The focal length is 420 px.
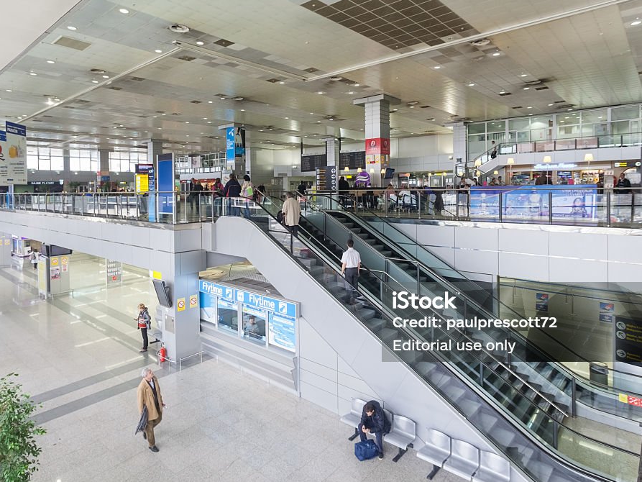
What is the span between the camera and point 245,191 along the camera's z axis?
11.8 m

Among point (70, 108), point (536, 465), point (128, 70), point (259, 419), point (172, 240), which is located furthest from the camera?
point (70, 108)

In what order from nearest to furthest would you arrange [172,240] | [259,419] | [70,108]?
1. [259,419]
2. [172,240]
3. [70,108]

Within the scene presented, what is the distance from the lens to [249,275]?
1236cm

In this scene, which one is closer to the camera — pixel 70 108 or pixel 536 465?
pixel 536 465

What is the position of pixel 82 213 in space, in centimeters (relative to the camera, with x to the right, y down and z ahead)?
(-891, -103, 1537)

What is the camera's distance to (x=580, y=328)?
11.5m

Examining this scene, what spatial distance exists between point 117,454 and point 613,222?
1054cm

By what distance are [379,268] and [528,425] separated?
4.19 meters

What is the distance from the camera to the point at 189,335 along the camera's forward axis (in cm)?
1162

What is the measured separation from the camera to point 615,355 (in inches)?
380

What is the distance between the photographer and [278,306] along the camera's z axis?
10.1m

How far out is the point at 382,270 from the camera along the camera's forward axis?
8790 mm

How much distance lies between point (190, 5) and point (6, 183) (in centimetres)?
717

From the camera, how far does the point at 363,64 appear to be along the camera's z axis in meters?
12.9

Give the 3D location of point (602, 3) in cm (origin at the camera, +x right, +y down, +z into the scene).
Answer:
(585, -494, 887)

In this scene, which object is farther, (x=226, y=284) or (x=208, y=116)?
(x=208, y=116)

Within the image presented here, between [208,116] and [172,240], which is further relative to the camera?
[208,116]

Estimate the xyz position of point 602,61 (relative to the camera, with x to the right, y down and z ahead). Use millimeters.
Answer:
(8616, -5506, 13068)

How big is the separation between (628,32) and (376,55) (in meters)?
6.20

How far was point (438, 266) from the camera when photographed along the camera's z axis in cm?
1113

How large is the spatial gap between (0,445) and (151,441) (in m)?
3.57

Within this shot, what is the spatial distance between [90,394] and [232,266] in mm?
5272
